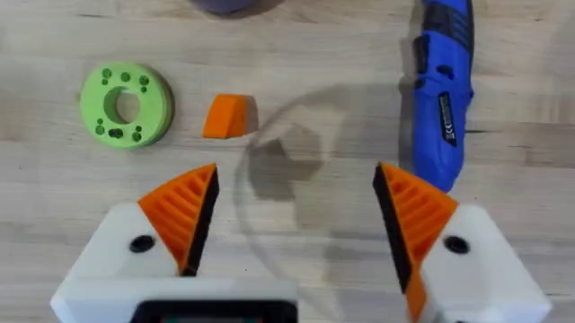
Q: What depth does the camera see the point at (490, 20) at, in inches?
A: 13.2
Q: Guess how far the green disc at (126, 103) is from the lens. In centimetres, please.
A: 35.3
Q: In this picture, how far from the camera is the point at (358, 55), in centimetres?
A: 34.2
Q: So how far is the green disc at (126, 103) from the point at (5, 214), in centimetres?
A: 19.0
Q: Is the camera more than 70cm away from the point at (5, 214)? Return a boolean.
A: false
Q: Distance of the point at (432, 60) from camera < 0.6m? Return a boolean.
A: true
